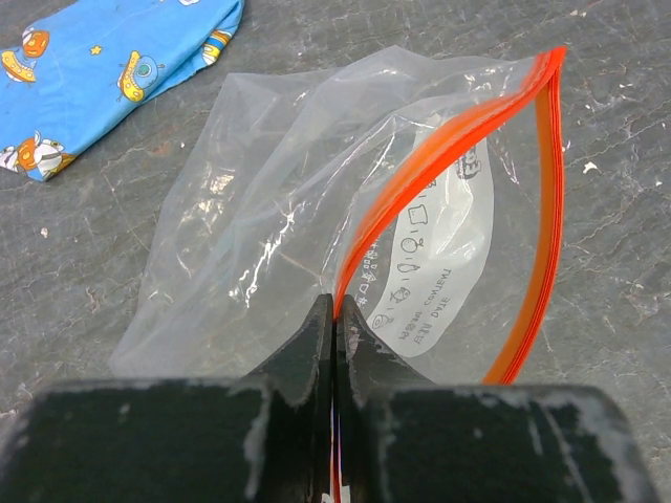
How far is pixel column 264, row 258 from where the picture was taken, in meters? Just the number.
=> 0.312
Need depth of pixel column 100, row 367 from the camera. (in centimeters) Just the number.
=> 31.2
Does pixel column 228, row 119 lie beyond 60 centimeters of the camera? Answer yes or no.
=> no
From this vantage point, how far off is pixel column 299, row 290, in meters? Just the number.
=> 0.306
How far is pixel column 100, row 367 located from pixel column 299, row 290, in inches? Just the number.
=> 6.5
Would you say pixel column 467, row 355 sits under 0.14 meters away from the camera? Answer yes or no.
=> no
